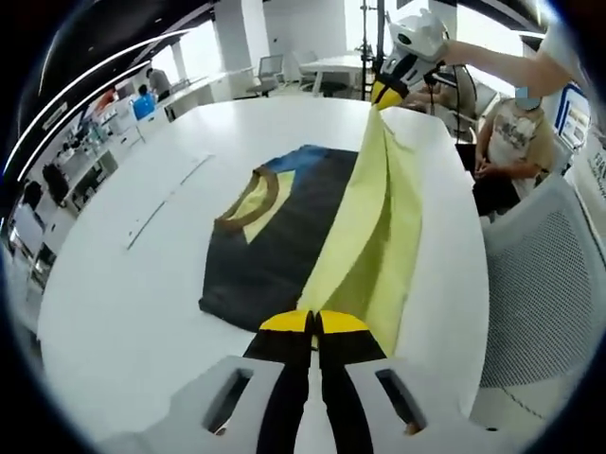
Answer this for the image: point (x=176, y=183) closer to the camera than point (x=196, y=92)? Answer yes or no. yes
I want to know how far point (x=160, y=113) is from the camera. 152.5 cm
Point (x=363, y=78) — depth? 139.1 cm
Is point (x=189, y=148) farther from the camera than point (x=414, y=357)? Answer yes or no. yes
Estimate how far from the lens point (x=464, y=165) is. 93.3 cm
Using depth, how far is point (x=160, y=113) from point (x=189, y=148)? 201.8 cm
